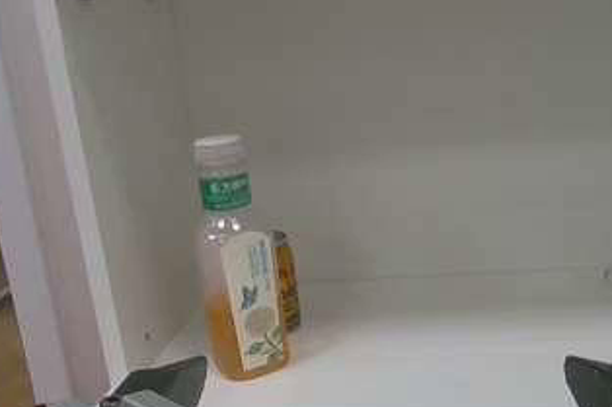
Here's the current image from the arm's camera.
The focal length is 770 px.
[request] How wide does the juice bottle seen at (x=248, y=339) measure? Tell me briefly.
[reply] The juice bottle seen at (x=248, y=339) is roughly 6.0 centimeters across.
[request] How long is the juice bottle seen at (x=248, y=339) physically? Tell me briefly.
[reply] Measured along its longest side, the juice bottle seen at (x=248, y=339) is about 20.2 centimeters.
